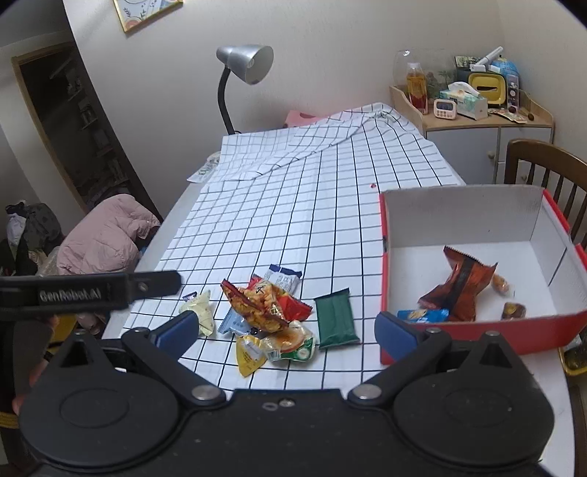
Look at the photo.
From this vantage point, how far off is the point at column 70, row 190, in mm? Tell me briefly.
In this image, the depth of the point at column 70, row 190 is roughly 1681 mm.
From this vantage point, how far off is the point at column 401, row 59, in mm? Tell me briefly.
In this image, the depth of the point at column 401, row 59 is roughly 745 mm.
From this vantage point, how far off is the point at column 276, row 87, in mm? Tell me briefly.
In this image, the depth of the point at column 276, row 87 is roughly 953 mm.
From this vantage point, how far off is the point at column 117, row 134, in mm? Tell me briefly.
In this image, the depth of the point at column 117, row 134 is roughly 1093 mm.
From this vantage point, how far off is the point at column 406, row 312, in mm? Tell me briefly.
In this image, the depth of the point at column 406, row 312 is roughly 324 mm.
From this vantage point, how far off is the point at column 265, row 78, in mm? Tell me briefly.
In this image, the depth of the point at column 265, row 78 is roughly 931 mm.
